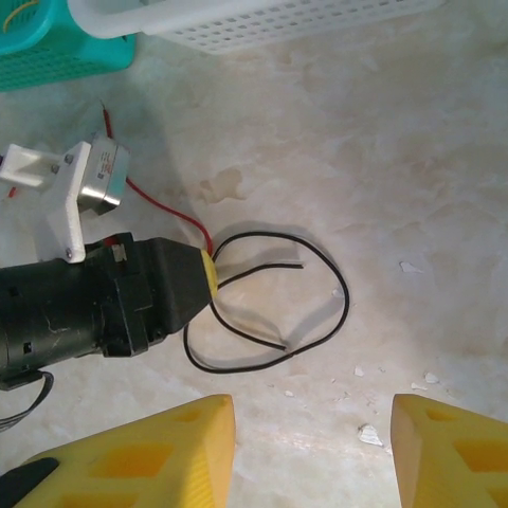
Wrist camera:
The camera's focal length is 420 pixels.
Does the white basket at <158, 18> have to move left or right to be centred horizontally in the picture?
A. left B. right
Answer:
B.
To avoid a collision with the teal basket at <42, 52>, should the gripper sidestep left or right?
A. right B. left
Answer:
A.
